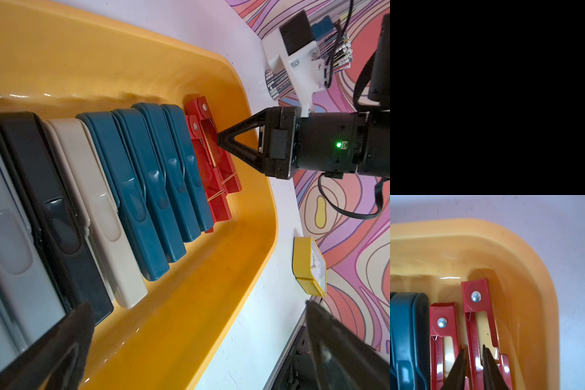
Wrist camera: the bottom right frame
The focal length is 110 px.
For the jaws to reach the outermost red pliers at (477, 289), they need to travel 0.0 centimeters to the left, 4.4 centimeters up and 3.2 centimeters forward.
